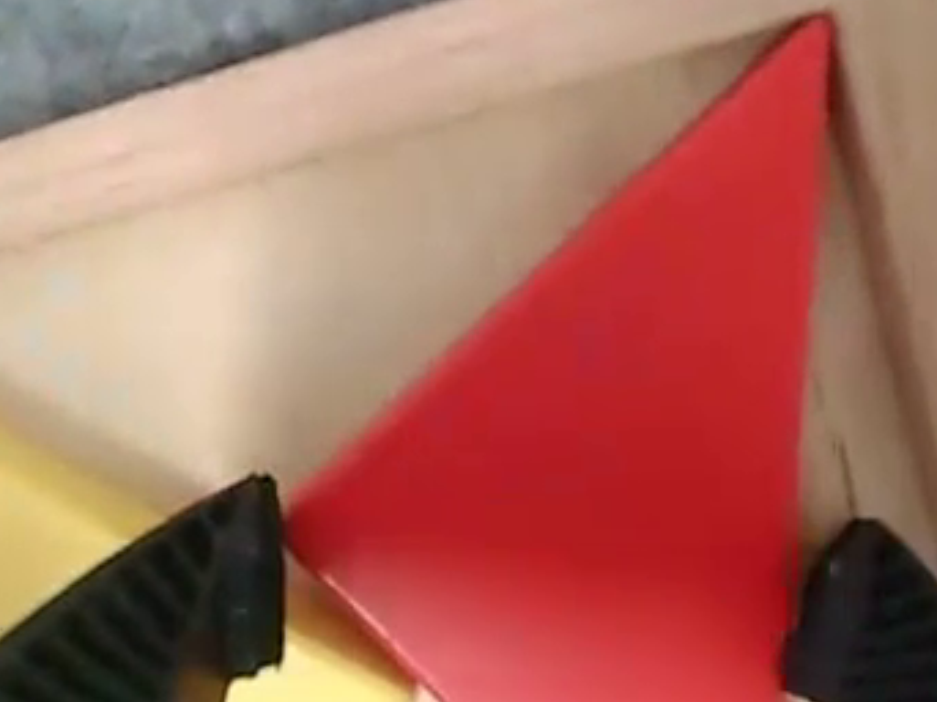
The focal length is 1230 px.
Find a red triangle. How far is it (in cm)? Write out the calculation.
Location: (563, 522)
Edges: (327, 471), (795, 503)
Apparent span = √((795 - 327)² + (503 - 471)²) = 469 px
Real span ≈ 4.3 cm
Distance = focal length · real span / apparent span = 1230 · 4.3 / 469 = 11.3 cm
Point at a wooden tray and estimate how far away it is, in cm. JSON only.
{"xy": [184, 281], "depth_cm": 12.4}
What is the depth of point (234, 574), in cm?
11.1
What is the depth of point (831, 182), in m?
0.11
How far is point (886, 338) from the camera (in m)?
0.12
